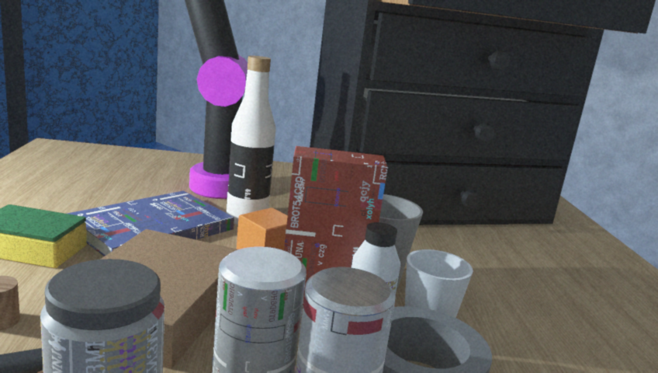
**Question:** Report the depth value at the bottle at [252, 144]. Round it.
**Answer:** 76 centimeters

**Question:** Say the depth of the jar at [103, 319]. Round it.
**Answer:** 34 centimeters

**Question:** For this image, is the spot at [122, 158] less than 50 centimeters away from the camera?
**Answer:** nope

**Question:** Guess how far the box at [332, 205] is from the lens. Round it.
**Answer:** 56 centimeters

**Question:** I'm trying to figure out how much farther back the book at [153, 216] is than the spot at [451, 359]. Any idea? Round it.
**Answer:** 23 centimeters

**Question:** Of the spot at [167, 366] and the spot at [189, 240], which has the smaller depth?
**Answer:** the spot at [167, 366]

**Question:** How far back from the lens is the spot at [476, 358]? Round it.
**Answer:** 47 centimeters

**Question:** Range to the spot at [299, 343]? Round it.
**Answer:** 42 centimeters

